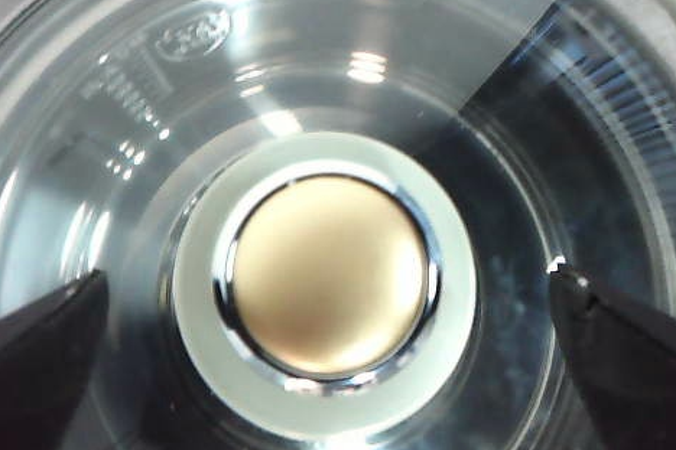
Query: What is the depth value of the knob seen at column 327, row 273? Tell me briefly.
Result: Around 5.5in.
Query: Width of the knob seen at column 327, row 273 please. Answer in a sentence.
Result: I'd put it at 1.7in.
